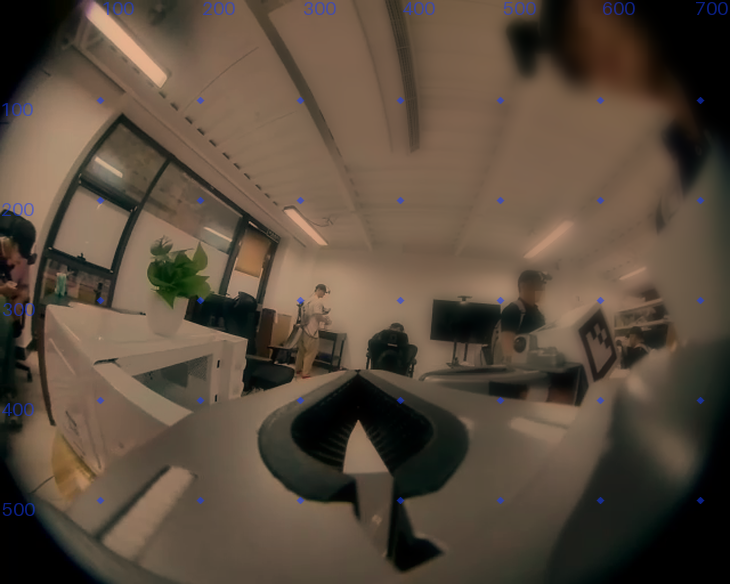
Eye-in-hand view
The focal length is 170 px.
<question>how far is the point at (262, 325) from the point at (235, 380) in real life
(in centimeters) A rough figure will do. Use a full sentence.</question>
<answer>The vector from the point at (235, 380) to the point at (262, 325) has a length of 169 cm.</answer>
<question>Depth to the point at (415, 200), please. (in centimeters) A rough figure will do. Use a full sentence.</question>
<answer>Looking through the camera, the point at (415, 200) is about 230 cm away.</answer>
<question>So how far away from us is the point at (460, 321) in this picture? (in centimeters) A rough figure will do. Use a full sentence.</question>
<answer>From the lens, the point at (460, 321) is about 270 cm away.</answer>
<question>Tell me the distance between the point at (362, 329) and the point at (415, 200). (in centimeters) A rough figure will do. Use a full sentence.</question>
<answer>In the real scene, the point at (362, 329) and the point at (415, 200) are separated by 252 cm, point to point.</answer>
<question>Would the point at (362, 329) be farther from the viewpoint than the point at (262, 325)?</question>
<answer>yes</answer>
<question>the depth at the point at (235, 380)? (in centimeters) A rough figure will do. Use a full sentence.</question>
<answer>The range from the camera to the point at (235, 380) is 40 cm.</answer>
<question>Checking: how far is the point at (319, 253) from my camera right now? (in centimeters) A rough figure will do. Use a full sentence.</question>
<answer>The z-distance from the camera to the point at (319, 253) is 403 cm.</answer>
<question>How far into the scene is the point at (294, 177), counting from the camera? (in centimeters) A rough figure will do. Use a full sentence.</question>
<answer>From the viewpoint of this photo, the point at (294, 177) is 212 cm away.</answer>
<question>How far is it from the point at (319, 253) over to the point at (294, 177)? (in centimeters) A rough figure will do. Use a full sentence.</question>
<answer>The point at (319, 253) and the point at (294, 177) sit about 205 cm from each other.</answer>
